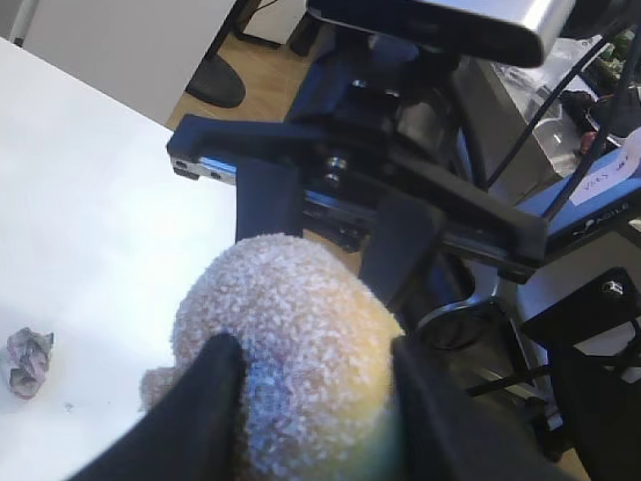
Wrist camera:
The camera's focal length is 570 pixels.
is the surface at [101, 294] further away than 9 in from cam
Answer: Yep
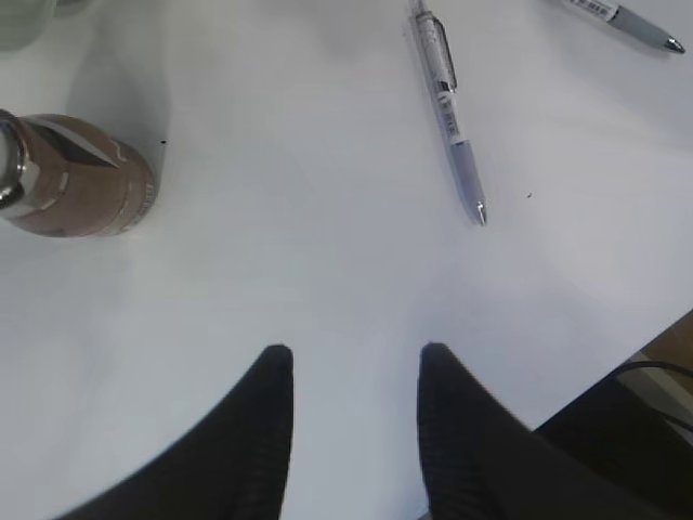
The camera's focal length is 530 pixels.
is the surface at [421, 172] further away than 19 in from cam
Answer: Nope
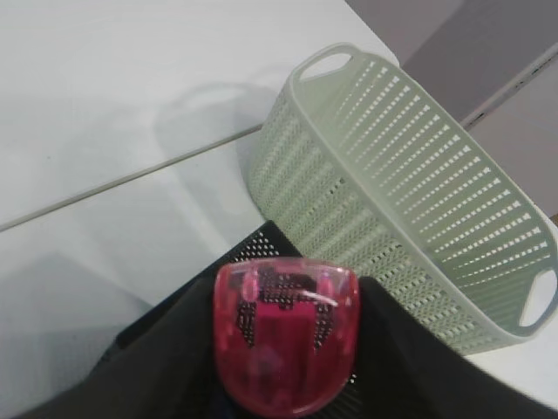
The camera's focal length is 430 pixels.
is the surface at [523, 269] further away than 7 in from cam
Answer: Yep
